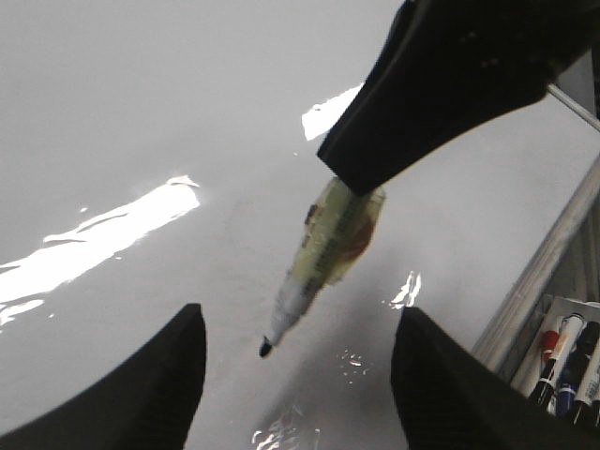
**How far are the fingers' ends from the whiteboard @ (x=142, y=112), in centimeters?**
From the fingertips, the distance to the whiteboard @ (x=142, y=112) comes to 22.5 cm.

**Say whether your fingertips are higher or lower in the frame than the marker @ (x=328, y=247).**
The fingertips are lower in the frame.

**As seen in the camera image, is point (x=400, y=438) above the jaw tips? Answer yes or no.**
No.

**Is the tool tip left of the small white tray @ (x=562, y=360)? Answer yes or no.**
Yes.

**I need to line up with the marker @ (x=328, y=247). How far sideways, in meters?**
The left-right offset of the marker @ (x=328, y=247) with respect to the end effector is 0.013 m right.

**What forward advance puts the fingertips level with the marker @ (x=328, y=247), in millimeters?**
In the pointing direction, the distance still to close between the jaws and the marker @ (x=328, y=247) is 70 mm.

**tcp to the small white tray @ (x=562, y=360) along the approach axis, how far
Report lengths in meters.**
The approach-axis offset between the TCP and the small white tray @ (x=562, y=360) is 0.278 m.

